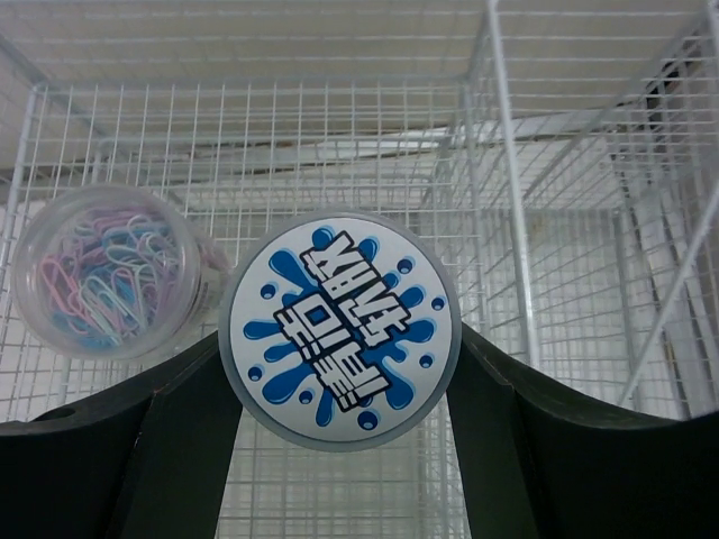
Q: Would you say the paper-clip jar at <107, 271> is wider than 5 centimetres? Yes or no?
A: Yes
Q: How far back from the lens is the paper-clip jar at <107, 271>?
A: 14.8 centimetres
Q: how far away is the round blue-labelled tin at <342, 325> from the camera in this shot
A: 11.3 centimetres
